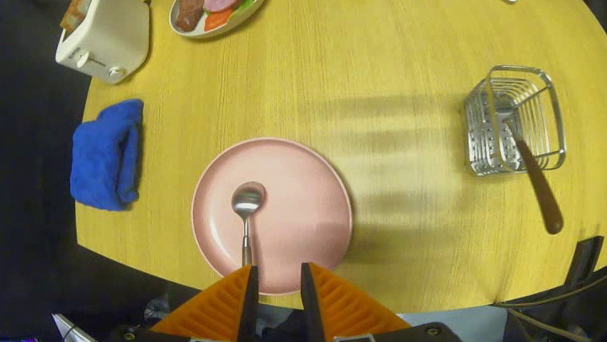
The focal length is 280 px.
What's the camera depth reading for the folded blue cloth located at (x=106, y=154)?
The estimated depth of the folded blue cloth located at (x=106, y=154) from the camera is 0.336 m.
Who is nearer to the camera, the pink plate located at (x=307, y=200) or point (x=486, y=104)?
In this photo, of the pink plate located at (x=307, y=200) and point (x=486, y=104), the one closer to the camera is point (x=486, y=104).
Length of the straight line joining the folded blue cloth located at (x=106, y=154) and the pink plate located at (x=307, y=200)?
The folded blue cloth located at (x=106, y=154) and the pink plate located at (x=307, y=200) sit about 0.306 m from each other.
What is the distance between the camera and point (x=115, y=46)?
Point (x=115, y=46) sits 0.336 m from the camera.
